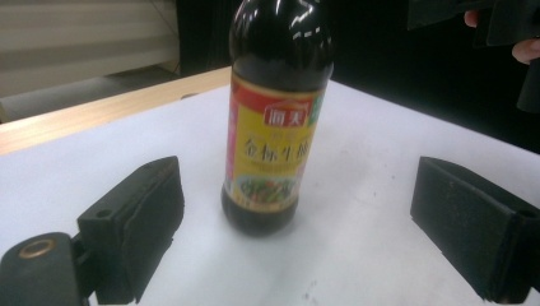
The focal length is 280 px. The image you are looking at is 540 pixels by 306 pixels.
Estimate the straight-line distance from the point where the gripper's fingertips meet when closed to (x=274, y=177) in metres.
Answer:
0.079

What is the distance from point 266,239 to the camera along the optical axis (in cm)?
23.5

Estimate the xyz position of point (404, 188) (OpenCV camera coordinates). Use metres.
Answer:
(0.153, 0.040, 0.315)

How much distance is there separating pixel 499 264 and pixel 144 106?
0.441 meters

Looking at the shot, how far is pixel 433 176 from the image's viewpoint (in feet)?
0.278

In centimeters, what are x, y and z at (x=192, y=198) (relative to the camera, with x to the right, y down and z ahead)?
(-7.3, 4.2, 26.0)

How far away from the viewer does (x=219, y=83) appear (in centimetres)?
51.9

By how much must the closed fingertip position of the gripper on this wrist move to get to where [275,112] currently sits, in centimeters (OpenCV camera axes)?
(-0.6, -3.1, 4.9)

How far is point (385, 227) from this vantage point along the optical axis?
0.263m

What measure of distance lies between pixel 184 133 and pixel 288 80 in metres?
0.224

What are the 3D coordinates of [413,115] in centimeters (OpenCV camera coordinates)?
(25.3, -6.7, 48.7)

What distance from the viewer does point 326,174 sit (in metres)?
0.316

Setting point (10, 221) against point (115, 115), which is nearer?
point (10, 221)

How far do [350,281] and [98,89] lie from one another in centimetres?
177.0

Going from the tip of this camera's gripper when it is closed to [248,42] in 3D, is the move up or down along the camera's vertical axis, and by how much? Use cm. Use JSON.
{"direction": "up", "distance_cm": 6.6}

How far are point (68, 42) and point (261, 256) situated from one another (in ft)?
4.716

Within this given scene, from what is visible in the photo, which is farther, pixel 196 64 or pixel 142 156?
pixel 196 64

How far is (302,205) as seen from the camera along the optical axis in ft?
0.889

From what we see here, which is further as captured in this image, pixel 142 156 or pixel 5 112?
pixel 5 112

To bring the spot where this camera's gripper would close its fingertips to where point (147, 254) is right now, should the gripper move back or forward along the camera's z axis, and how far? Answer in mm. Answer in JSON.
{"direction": "back", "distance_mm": 44}

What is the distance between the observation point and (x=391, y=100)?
57.5cm

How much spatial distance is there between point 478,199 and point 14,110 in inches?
67.76

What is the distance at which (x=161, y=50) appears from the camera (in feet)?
5.075

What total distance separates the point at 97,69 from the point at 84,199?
139.5cm

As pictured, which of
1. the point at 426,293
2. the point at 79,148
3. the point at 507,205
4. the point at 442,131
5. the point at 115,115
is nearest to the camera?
the point at 507,205

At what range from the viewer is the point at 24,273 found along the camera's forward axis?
49 mm

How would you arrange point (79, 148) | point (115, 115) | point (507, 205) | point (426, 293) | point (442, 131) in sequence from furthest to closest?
point (442, 131) → point (115, 115) → point (79, 148) → point (426, 293) → point (507, 205)
